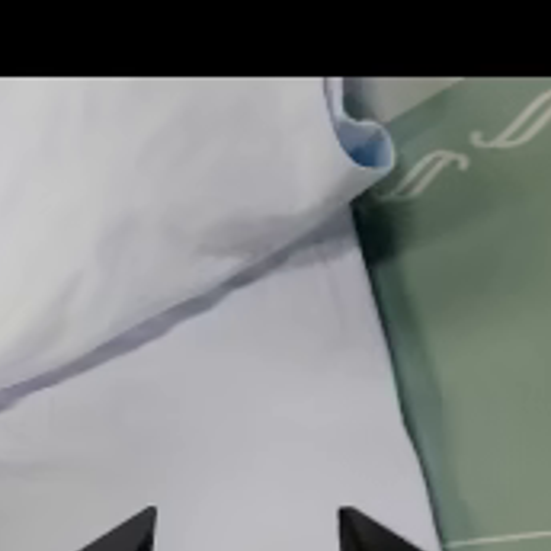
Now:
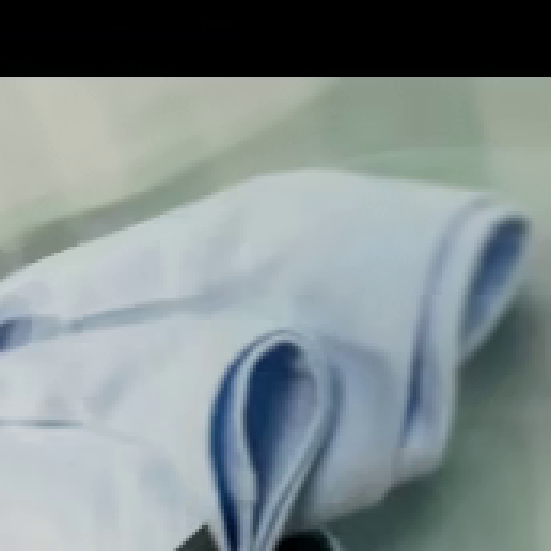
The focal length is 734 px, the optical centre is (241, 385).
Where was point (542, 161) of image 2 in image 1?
out of view
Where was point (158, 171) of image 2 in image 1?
out of view
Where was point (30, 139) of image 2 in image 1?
out of view
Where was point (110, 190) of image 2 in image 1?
out of view
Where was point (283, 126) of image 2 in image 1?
out of view
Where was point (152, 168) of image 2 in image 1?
out of view
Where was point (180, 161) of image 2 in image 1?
out of view
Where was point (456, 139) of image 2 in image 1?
out of view
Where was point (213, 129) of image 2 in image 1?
out of view
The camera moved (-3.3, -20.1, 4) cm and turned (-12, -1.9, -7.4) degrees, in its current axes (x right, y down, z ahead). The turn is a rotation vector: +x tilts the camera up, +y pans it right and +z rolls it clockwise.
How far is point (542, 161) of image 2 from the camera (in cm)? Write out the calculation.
In image 1: out of view, so can't triangulate
Depth: about 14.1 cm
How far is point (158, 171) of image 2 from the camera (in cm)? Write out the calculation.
In image 1: out of view, so can't triangulate
Depth: about 22.0 cm
